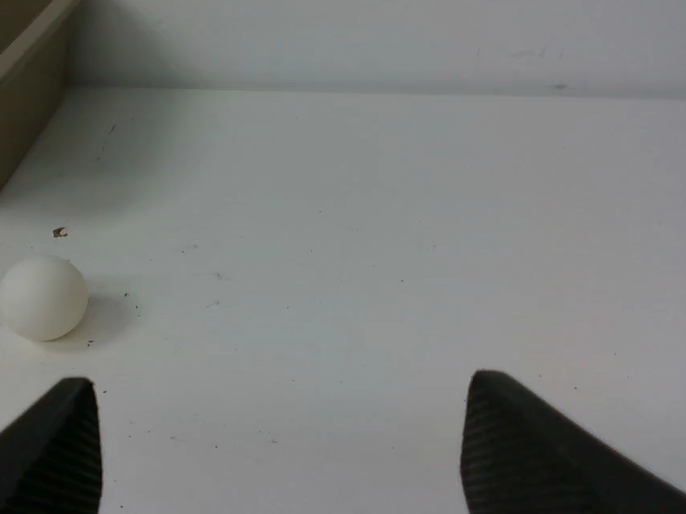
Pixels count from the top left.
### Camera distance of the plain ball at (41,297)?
~33.1 centimetres

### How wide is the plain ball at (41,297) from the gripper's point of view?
~4.1 centimetres

